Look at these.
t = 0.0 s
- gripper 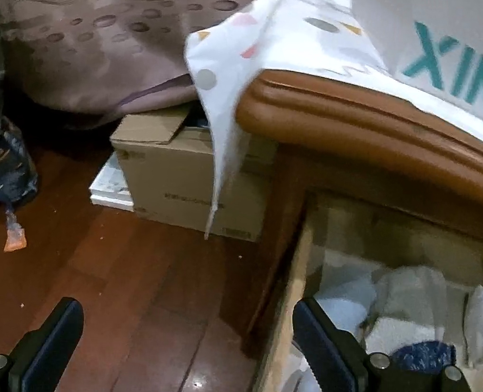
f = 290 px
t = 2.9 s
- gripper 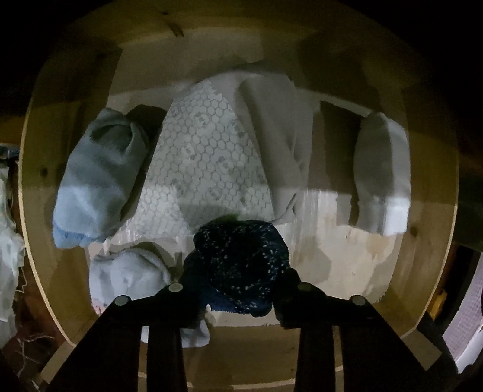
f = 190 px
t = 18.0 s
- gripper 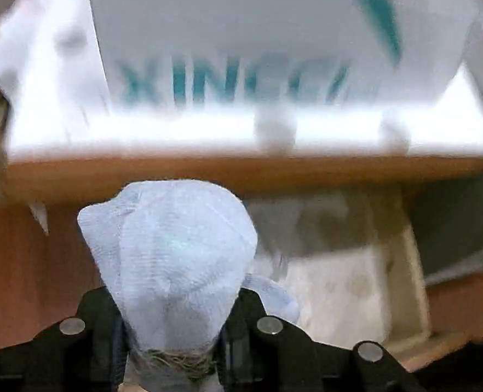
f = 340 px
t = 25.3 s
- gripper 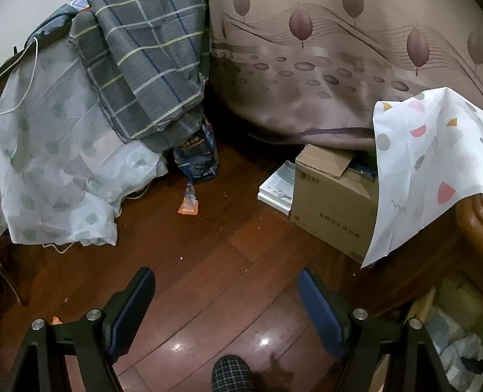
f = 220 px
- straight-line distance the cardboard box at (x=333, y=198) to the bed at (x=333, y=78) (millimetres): 295
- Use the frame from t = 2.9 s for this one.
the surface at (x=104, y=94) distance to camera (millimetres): 112
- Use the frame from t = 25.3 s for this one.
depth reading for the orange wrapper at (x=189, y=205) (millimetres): 739
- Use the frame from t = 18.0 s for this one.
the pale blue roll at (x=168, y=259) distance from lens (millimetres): 77
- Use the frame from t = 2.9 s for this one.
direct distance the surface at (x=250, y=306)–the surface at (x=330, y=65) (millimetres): 200
